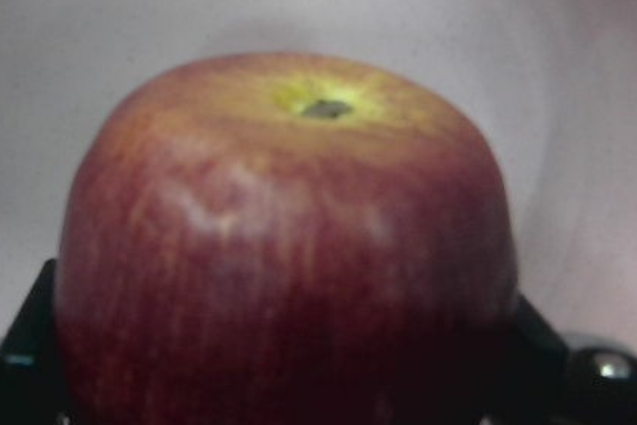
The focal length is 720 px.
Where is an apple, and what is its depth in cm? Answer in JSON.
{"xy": [286, 295], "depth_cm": 9.4}
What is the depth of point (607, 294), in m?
0.161
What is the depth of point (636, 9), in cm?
13.4
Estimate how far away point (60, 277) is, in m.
0.116
